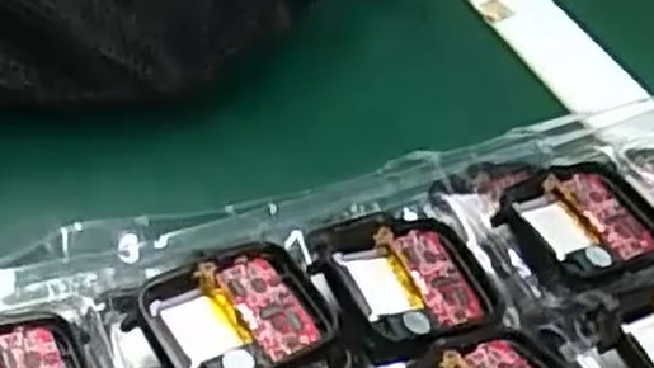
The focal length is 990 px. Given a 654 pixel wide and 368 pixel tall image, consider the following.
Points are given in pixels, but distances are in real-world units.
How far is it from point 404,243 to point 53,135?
16.2 cm

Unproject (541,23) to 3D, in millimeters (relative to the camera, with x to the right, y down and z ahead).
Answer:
(99, -75, 460)

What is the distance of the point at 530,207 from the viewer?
0.287 meters

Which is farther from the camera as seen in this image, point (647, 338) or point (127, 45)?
point (127, 45)

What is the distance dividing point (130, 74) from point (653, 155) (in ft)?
0.590

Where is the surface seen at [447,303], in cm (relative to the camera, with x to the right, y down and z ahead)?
(3.1, 3.1, 26.1)

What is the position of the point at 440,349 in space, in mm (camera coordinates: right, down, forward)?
(27, 40, 243)

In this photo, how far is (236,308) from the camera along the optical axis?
24.2cm

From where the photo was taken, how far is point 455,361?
0.242 meters

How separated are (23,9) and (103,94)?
4.2cm

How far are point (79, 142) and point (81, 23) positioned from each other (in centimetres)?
5.7

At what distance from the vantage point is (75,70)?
34.6 cm

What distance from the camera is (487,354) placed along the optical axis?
244mm

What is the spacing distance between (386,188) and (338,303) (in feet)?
0.150

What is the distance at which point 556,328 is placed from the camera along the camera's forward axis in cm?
25.8

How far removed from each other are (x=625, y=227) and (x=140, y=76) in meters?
0.173

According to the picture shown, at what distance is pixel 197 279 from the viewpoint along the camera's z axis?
247mm

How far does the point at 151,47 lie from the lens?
34.8cm

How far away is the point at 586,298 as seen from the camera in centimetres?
26.5

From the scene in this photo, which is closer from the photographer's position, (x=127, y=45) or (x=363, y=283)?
(x=363, y=283)
